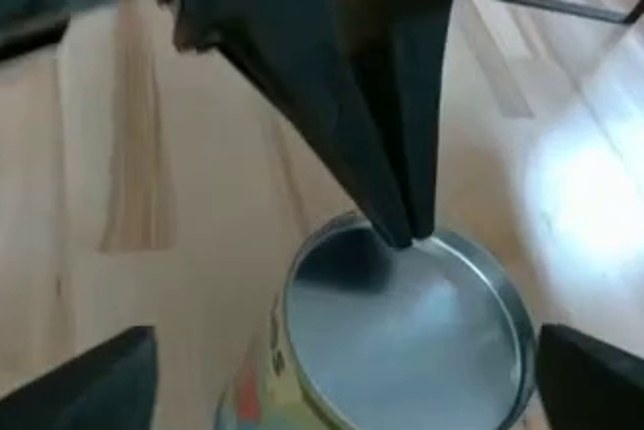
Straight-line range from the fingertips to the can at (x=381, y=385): 4.4 cm.
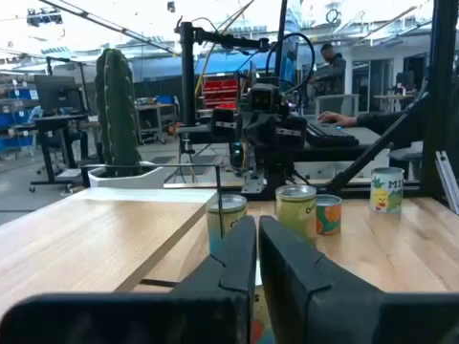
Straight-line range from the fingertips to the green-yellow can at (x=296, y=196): 40.0 cm.
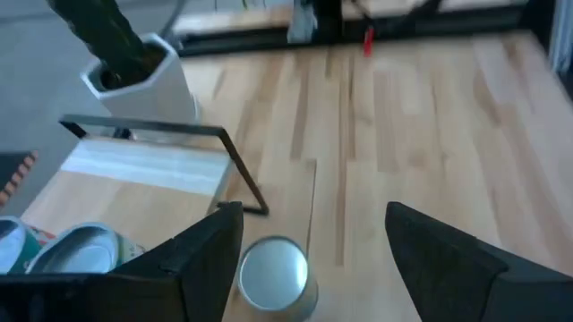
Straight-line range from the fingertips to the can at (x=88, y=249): 17.1 cm.
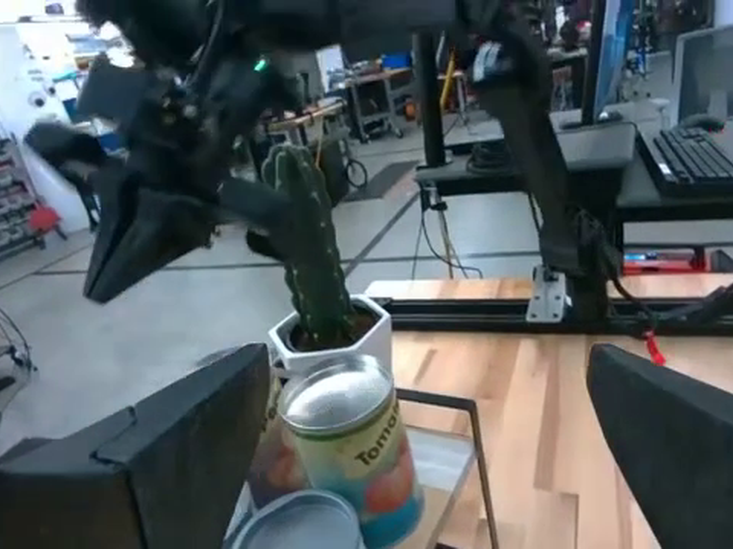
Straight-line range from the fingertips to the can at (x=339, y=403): 17.4 cm.
